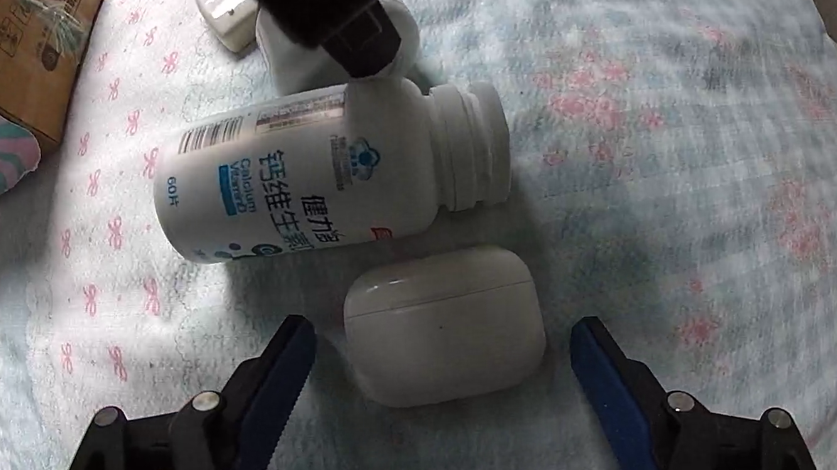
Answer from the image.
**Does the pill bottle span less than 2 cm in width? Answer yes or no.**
No.

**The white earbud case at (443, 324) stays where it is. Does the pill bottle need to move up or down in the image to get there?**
Down.

